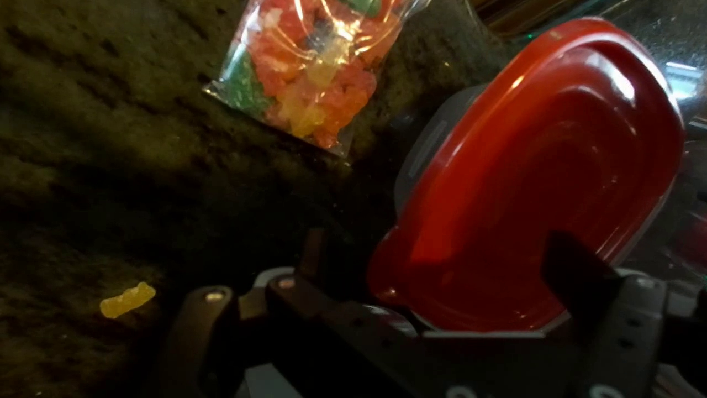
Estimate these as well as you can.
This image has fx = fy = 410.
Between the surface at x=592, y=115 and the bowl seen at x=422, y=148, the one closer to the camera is the surface at x=592, y=115.
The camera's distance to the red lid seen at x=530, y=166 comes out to 18 cm.
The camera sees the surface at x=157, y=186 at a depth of 22 cm.
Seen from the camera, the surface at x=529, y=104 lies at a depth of 16 cm.
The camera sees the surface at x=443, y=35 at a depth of 24 cm.
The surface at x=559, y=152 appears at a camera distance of 19 cm.
